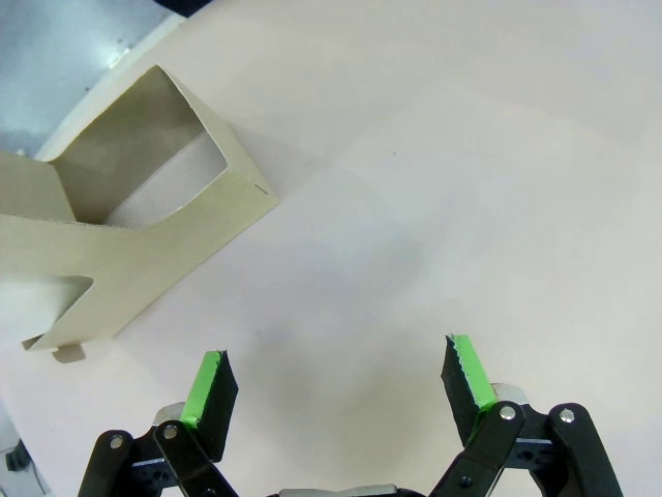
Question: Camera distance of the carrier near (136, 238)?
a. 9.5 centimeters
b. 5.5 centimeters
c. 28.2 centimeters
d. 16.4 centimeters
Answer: d

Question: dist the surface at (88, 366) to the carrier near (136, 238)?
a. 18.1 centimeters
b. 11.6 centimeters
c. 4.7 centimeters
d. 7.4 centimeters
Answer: a

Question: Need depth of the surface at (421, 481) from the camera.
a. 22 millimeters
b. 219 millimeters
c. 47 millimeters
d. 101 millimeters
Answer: b

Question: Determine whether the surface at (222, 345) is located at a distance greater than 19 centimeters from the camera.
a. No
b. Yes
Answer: b

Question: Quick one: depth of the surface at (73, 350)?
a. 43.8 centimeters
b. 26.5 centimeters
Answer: b

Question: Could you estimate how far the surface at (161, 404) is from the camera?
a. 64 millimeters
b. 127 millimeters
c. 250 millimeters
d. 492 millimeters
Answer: c

